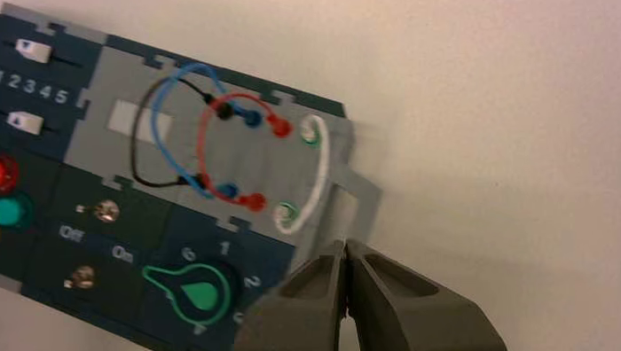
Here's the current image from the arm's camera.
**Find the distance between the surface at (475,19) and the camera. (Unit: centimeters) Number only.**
34.4

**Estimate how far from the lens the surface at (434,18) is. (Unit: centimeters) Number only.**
35.1

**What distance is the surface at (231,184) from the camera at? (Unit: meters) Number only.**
0.311

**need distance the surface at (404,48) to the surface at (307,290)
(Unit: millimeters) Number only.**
311

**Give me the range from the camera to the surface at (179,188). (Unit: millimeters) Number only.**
317

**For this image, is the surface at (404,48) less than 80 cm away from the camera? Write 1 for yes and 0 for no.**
1

